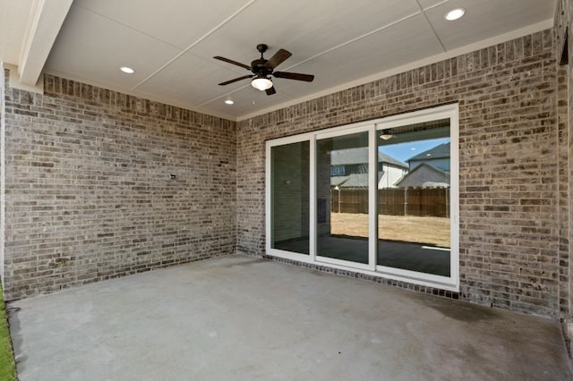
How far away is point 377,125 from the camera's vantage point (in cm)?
458

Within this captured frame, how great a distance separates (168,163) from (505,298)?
5.84 m

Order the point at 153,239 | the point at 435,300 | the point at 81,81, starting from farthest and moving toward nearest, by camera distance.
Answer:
the point at 153,239, the point at 81,81, the point at 435,300

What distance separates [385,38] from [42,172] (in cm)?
524

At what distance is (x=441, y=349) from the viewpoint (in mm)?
2492

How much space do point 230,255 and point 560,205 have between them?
225 inches

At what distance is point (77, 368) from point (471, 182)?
4.65 metres

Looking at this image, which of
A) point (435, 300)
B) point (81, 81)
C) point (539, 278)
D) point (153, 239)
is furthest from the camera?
point (153, 239)

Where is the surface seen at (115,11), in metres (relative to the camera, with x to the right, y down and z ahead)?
(-1.79, -1.89, 2.85)

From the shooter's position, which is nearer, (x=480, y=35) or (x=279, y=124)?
(x=480, y=35)

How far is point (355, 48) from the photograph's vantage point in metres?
3.64

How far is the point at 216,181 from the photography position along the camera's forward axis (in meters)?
6.34

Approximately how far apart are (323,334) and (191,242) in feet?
12.9

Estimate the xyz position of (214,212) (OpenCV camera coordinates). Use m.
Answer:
(-1.67, 0.51, 6.28)

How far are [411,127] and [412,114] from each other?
210mm

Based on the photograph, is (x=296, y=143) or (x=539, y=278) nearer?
(x=539, y=278)

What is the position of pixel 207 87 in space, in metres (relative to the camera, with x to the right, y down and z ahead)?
(-1.42, -1.85, 4.84)

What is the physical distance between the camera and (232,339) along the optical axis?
2.70 meters

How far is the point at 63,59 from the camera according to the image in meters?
3.83

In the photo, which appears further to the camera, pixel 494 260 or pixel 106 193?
pixel 106 193

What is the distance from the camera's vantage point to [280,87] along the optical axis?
4867 millimetres

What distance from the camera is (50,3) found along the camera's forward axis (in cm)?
240

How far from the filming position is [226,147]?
6.59 metres
